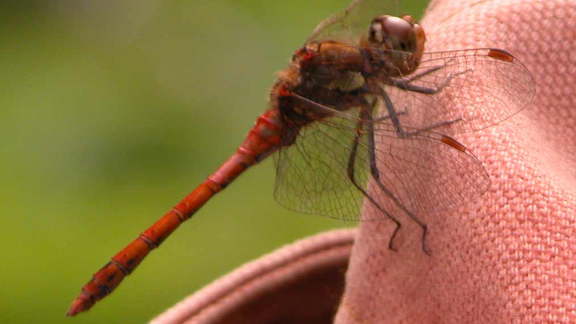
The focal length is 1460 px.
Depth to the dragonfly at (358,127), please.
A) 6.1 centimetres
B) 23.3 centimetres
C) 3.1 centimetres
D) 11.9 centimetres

D

